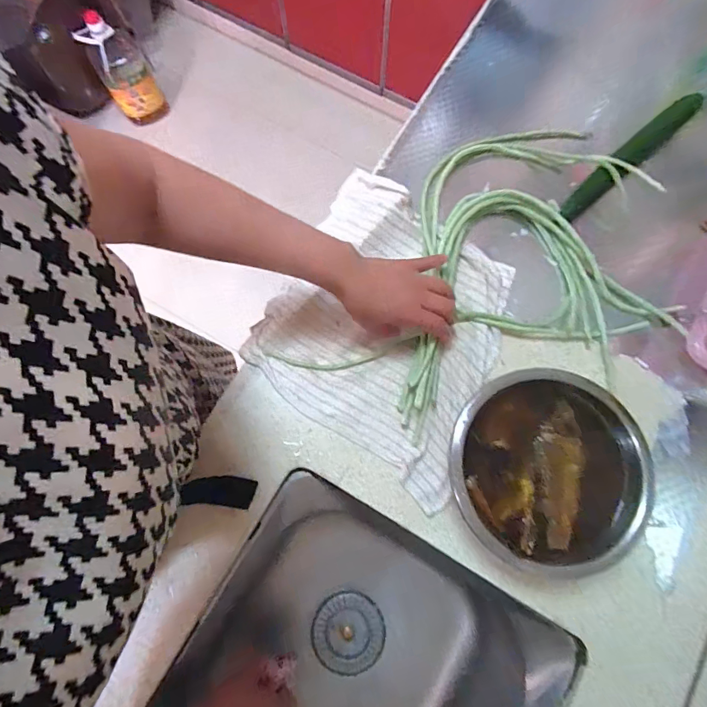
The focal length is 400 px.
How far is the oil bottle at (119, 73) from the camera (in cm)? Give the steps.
Endpoints: (84, 9), (155, 120)
Actual span ~ 42.6 cm
Span in pixels = sqrt((155 - 84)**2 + (120 - 9)**2) = 132 px
Depth = focal length * actual span / span in pixels = 400 * 42.6 / 132 = 129.1 cm
